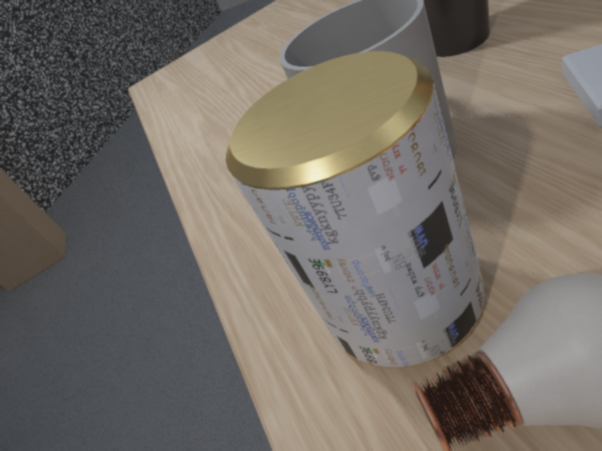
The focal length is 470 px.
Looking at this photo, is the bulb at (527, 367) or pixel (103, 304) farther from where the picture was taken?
pixel (103, 304)

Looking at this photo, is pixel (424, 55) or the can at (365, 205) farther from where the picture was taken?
pixel (424, 55)

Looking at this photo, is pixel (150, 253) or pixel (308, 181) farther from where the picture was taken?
pixel (150, 253)

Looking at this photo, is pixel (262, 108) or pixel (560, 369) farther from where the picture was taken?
pixel (262, 108)

